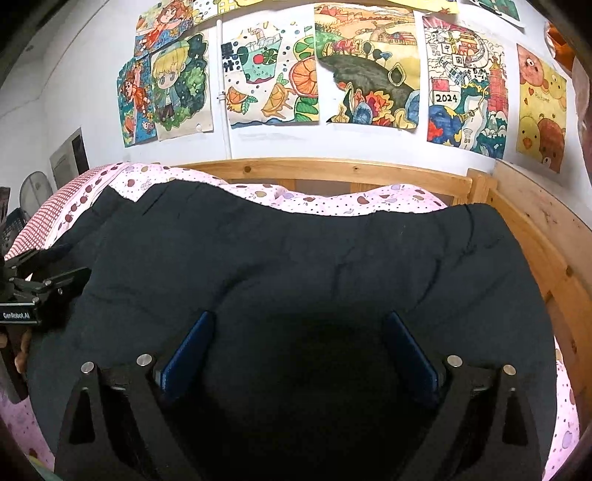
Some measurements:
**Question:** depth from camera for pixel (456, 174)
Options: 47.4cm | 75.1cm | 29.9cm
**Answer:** 47.4cm

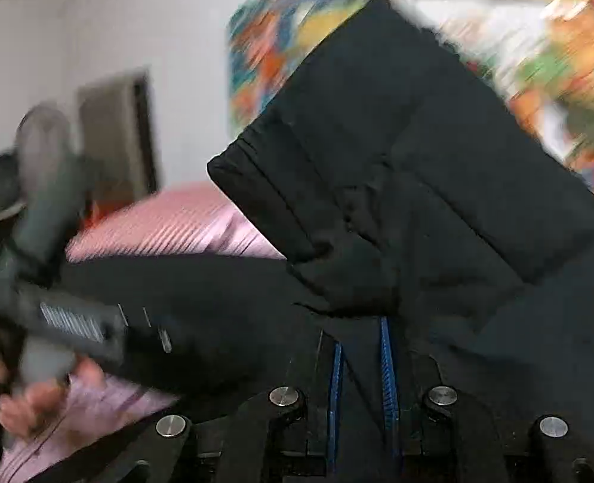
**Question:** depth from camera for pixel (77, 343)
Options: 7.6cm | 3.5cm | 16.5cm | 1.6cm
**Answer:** 16.5cm

